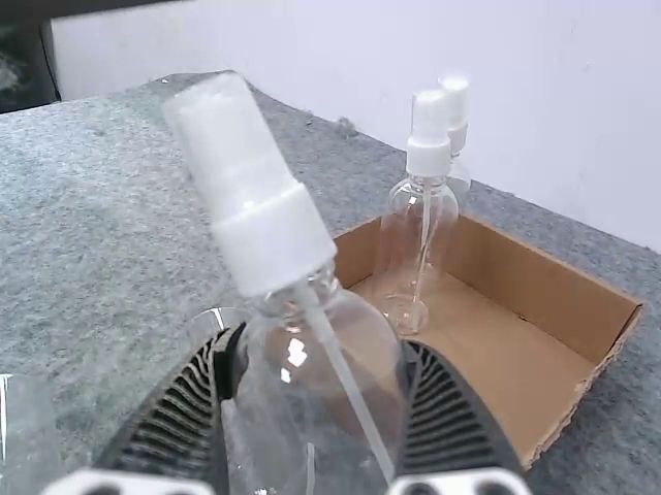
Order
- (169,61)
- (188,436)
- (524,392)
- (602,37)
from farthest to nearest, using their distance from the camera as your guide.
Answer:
(169,61), (602,37), (524,392), (188,436)

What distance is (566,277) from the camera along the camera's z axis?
285 mm

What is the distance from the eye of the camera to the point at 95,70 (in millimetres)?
1008

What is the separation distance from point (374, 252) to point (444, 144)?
0.114 meters

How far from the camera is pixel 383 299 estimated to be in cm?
32.1

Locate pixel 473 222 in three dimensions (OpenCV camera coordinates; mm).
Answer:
(93, -18, 325)

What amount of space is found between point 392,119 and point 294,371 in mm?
468

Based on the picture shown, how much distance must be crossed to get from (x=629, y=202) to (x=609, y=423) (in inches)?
8.74

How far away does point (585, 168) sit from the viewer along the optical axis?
16.48 inches

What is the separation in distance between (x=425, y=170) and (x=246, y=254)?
181mm

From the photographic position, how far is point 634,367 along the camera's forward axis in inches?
11.68

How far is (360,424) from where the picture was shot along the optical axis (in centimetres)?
10.8

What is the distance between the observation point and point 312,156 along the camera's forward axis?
51.3 cm

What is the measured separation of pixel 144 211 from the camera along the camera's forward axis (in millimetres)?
398

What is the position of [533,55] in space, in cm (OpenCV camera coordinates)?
(16.8, -16.9, 40.8)

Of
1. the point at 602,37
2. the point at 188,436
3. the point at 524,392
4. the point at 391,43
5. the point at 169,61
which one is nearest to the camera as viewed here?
the point at 188,436

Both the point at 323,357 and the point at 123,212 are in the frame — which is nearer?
the point at 323,357

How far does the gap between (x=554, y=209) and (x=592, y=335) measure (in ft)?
0.635

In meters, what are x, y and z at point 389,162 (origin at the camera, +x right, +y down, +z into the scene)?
(0.055, -0.096, 0.517)

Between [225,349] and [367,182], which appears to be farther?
[367,182]

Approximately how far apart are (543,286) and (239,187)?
258mm

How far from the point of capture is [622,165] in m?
0.397
